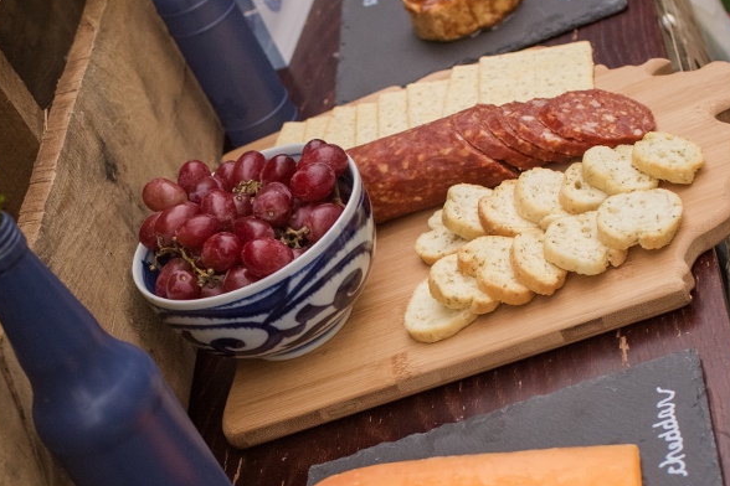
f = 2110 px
From the camera's viewpoint, the farther of the point at x=174, y=50 and the bowl of red grapes at x=258, y=249 is the point at x=174, y=50.
From the camera's viewpoint, the farther of the point at x=448, y=340 and the point at x=558, y=475 is the point at x=448, y=340.
The distance between the lens and the blue glass bottle at x=126, y=443 is 0.886m.
From where the picture was taken, the point at x=181, y=470 is about 0.905m away.
The distance of the bowl of red grapes at x=258, y=249 from the blue glass bottle at x=126, y=443 is about 0.158m.
As the crow flies, the point at x=174, y=50 to the point at x=448, y=340 is 0.300m.
